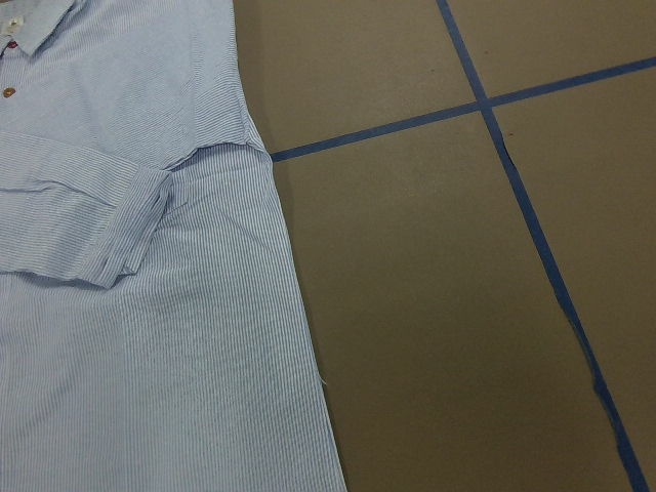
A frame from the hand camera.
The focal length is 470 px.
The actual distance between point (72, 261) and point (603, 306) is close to 44 centimeters.
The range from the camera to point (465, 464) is 33 centimeters.
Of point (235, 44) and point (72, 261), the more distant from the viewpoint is point (235, 44).
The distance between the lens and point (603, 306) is 36 centimeters.
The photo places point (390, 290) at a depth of 38 centimeters.
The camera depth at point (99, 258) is 41 centimeters.
